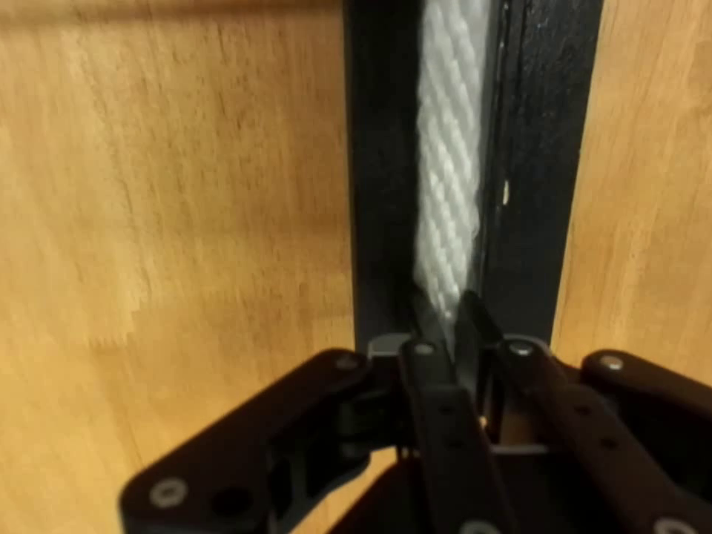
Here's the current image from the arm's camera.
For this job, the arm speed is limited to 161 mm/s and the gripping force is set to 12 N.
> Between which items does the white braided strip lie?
Between two black bars
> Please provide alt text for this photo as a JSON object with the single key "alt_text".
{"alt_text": "A dark gripper over a white braided strip set between two black bars on a wooden surface."}
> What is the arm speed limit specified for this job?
The arm speed limit for this job is 161 mm/s.
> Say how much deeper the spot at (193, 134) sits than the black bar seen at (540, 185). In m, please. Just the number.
0.04
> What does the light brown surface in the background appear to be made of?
Wood
